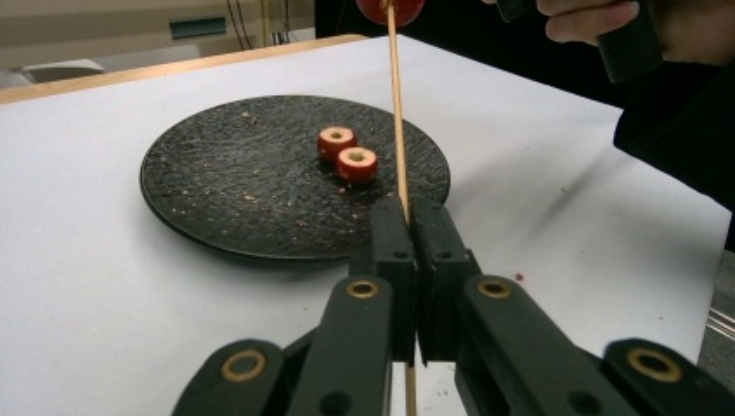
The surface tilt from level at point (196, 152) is 15°.
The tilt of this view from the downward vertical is 52°.
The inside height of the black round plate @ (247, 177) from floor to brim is 1.4 cm.
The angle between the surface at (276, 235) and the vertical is 74°.
